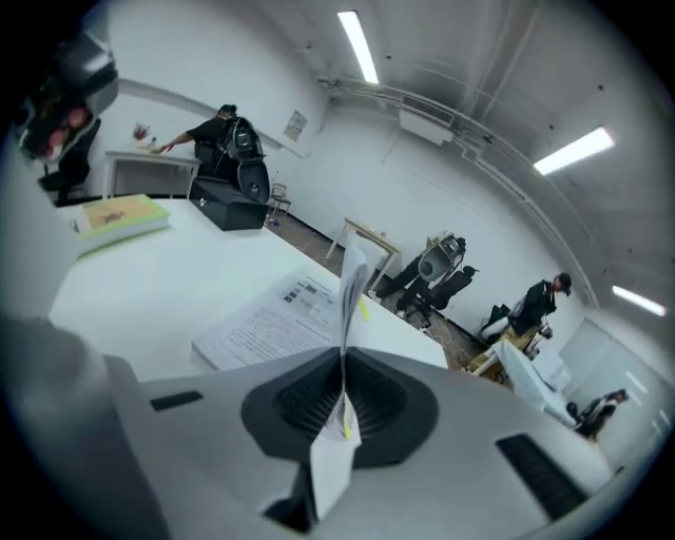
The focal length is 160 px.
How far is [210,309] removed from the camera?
0.173 m

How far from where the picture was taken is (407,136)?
8.352 feet

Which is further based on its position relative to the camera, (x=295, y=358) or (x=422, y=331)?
(x=422, y=331)

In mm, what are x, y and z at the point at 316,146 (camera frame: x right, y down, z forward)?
(-645, -2883, 3175)

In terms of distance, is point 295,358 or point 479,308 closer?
point 295,358

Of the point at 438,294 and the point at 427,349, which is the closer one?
the point at 427,349

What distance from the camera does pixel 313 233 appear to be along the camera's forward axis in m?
3.492

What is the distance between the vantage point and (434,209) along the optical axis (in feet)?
8.956

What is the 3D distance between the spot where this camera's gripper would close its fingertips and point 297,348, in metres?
0.125

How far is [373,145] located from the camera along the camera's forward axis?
280.1cm

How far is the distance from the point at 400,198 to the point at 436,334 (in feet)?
8.358

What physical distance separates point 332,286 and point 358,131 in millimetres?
3898

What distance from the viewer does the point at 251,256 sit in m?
0.321

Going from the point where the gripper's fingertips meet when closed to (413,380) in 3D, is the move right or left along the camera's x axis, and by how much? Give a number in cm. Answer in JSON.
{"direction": "right", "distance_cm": 4.4}

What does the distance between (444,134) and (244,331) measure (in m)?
3.374

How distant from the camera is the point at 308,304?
291mm

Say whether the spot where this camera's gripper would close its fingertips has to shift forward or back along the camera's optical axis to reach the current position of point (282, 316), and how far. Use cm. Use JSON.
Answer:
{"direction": "forward", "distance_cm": 12.7}

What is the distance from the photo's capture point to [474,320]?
9.062 ft

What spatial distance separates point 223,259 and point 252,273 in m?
0.066

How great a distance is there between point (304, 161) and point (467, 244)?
402.2 cm

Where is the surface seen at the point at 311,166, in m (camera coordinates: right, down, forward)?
(-0.766, -2.405, 3.318)

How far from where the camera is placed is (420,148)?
8.305ft

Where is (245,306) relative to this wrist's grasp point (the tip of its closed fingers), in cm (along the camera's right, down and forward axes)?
(-14.1, 0.3, 10.5)

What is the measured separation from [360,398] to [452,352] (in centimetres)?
276.0

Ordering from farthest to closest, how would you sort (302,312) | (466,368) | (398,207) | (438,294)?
(398,207)
(438,294)
(466,368)
(302,312)

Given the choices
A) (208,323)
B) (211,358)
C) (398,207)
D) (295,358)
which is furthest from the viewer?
(398,207)

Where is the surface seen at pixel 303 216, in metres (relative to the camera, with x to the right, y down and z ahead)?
(-0.983, -1.242, 3.644)
